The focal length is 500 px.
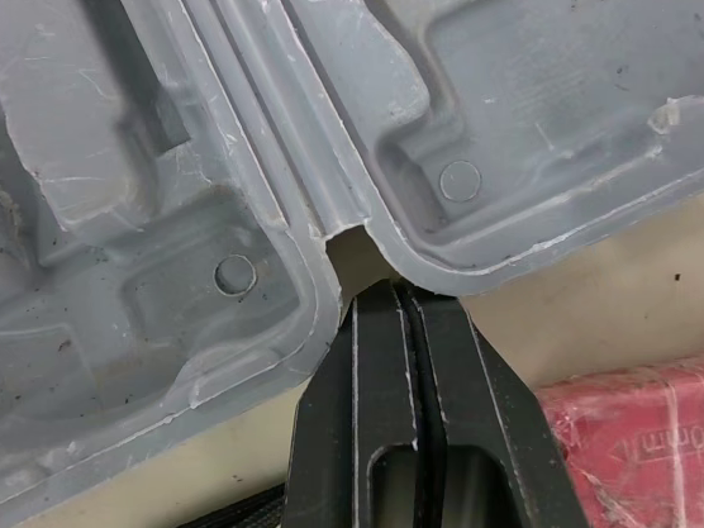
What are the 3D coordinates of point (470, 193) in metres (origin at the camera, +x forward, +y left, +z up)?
(0.097, -0.023, 0.014)

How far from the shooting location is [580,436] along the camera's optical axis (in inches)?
3.68

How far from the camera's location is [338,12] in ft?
0.312

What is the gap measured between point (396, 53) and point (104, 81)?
0.055m

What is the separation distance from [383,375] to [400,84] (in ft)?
0.186

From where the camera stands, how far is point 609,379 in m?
0.100

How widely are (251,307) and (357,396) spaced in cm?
3.9

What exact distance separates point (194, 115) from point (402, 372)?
2.43 inches

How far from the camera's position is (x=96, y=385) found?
0.324 feet

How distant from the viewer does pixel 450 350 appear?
7.1cm

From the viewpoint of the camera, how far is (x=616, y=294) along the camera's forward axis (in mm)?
99

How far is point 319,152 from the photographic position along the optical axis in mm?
92

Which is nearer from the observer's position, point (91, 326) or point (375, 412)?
point (375, 412)

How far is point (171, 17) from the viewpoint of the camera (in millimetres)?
93

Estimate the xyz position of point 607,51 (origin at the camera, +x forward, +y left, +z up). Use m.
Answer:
(0.100, -0.052, 0.043)

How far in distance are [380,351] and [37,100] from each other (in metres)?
0.080

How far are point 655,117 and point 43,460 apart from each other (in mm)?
128

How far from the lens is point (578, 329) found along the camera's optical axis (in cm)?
9.9

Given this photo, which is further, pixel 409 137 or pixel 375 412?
pixel 409 137

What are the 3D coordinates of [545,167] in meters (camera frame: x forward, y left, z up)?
(0.098, -0.038, 0.019)
